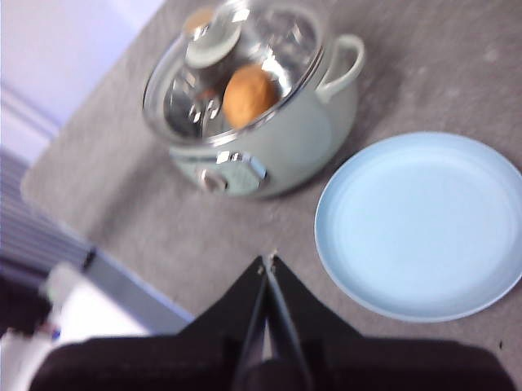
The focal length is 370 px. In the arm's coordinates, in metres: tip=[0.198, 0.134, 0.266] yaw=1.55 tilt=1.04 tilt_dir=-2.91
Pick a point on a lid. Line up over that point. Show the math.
Lid: pixel (276, 36)
Where the gripper would land: (375, 377)
Error right in the image ≈ -0.048 m
Error up in the image ≈ 0.391 m
Image right, in the arm's axes = (cos(yaw), sin(yaw)) = (cos(1.55), sin(1.55)) = (0.021, 1.000)
Image up, in the arm's axes = (-sin(yaw), cos(yaw)) = (-1.000, 0.021)
Move = error right × image right + error up × image up = -0.048 × (0.021, 1.000) + 0.391 × (-1.000, 0.021) = (-0.392, -0.040) m
Target = tip + move = (0.198, 0.134) + (-0.392, -0.040) = (-0.194, 0.094) m
Length of the move = √((-0.392)² + (-0.040)²) = 0.394 m
Already lined up (within 0.02 m)? 0.394 ≥ 0.02, so no
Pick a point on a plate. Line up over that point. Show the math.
Plate: pixel (419, 215)
Where the gripper would land: (375, 377)
Error right in the image ≈ 0.070 m
Error up in the image ≈ 0.144 m
Image right, in the arm's axes = (cos(yaw), sin(yaw)) = (cos(1.55), sin(1.55)) = (0.021, 1.000)
Image up, in the arm's axes = (-sin(yaw), cos(yaw)) = (-1.000, 0.021)
Move = error right × image right + error up × image up = 0.070 × (0.021, 1.000) + 0.144 × (-1.000, 0.021) = (-0.143, 0.073) m
Target = tip + move = (0.198, 0.134) + (-0.143, 0.073) = (0.055, 0.207) m
Length of the move = √((-0.143)² + 0.073²) = 0.161 m
Already lined up (within 0.02 m)? 0.161 ≥ 0.02, so no
